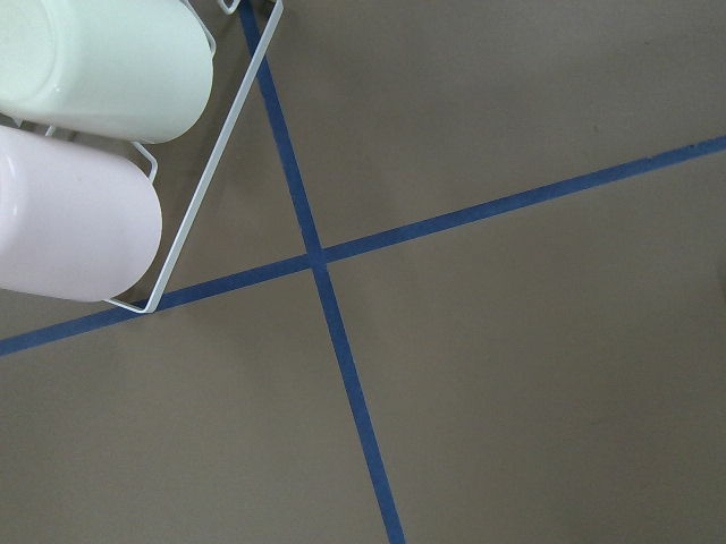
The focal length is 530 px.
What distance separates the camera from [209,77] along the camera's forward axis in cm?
25.8

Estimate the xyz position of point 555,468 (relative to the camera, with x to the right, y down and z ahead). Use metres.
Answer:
(0.123, 0.124, 0.338)

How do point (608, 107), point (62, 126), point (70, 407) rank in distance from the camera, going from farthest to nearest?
point (608, 107)
point (70, 407)
point (62, 126)

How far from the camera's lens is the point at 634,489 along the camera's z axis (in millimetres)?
338

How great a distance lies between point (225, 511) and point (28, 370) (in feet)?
0.504

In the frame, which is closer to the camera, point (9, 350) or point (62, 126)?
point (62, 126)

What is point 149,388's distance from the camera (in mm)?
335

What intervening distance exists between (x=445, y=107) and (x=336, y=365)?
186mm

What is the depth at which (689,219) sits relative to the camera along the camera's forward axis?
351mm

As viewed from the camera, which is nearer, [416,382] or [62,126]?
[62,126]

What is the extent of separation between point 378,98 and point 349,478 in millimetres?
249

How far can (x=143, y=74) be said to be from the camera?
0.220 metres

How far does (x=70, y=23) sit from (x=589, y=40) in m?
0.318

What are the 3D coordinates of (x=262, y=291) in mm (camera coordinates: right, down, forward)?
(-65, 11, 341)

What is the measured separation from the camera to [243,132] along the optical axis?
0.348 m

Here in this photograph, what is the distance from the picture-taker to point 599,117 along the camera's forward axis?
35.5 cm

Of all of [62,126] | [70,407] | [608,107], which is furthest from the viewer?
[608,107]

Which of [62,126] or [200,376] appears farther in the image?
[200,376]

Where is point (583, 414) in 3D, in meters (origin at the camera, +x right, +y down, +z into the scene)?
(0.142, 0.090, 0.340)

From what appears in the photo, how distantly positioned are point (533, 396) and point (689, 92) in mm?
232

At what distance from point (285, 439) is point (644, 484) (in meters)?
0.232

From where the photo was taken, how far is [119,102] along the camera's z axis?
21.7 centimetres

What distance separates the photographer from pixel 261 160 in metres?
0.347
